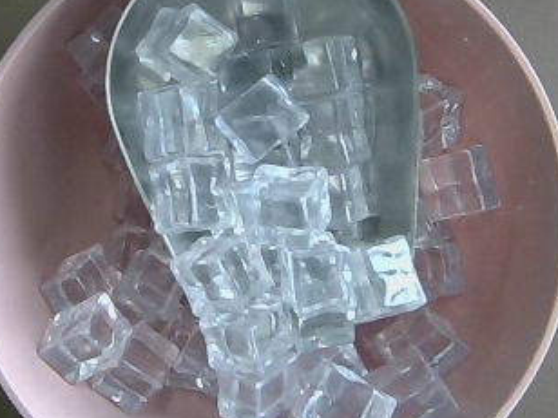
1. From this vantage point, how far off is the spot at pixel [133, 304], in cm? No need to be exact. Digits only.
31
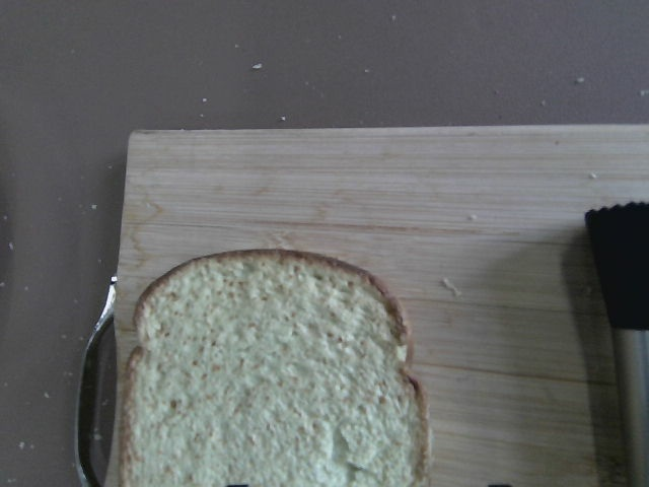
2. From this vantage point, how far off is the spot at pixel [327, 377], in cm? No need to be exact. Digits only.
16
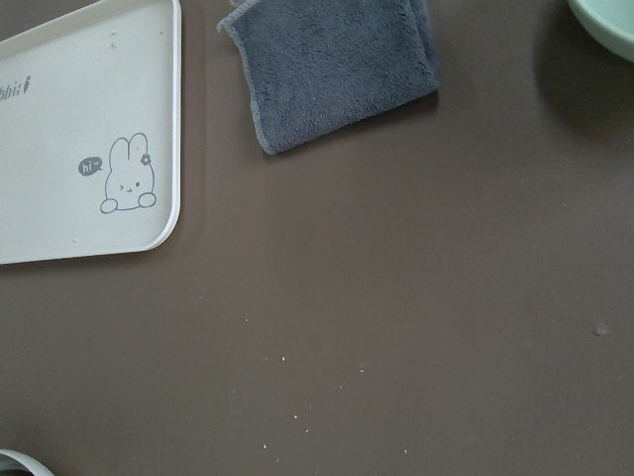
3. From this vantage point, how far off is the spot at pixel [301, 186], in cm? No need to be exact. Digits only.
31
